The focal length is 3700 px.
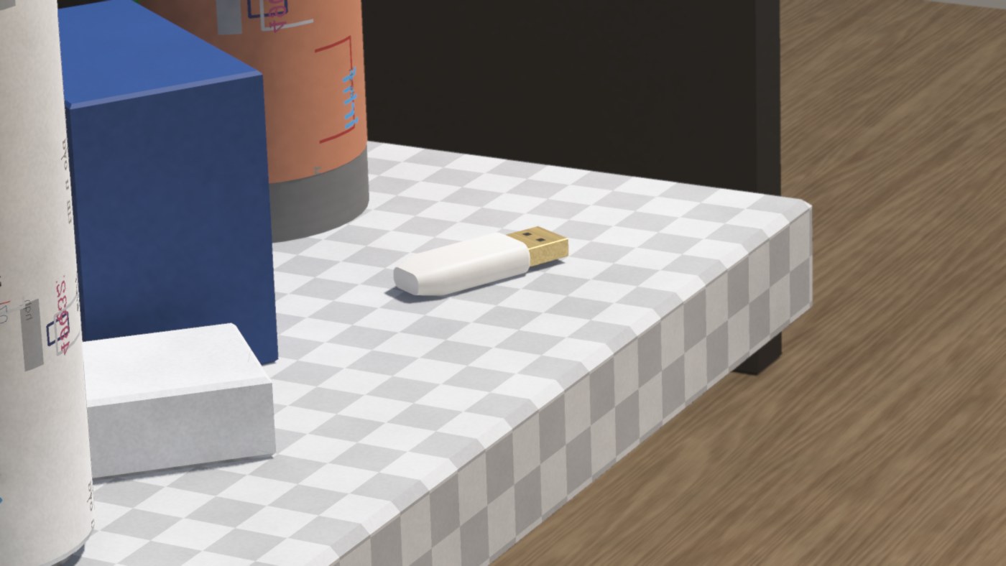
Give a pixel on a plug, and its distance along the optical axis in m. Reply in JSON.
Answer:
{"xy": [478, 261], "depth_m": 0.845}

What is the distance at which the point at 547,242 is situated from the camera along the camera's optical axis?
858mm

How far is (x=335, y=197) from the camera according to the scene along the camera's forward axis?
888mm

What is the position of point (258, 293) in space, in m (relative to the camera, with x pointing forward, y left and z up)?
(0.799, 0.053, -0.002)

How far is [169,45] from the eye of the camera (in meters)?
0.81

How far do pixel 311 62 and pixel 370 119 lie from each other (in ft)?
7.38

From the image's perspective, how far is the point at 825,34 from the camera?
3954 mm

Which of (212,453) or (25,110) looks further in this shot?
(212,453)

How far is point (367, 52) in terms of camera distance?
3.10 meters

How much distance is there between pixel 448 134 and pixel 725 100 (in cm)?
26.2

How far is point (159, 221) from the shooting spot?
0.78m

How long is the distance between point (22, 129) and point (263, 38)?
0.651 ft

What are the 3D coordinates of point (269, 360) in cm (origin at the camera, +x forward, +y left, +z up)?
(80.6, 5.1, -1.7)

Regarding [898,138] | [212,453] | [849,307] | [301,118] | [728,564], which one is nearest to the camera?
[212,453]

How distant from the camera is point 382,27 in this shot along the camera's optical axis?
308.5 cm

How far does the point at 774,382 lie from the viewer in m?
3.01

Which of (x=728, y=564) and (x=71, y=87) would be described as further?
(x=728, y=564)
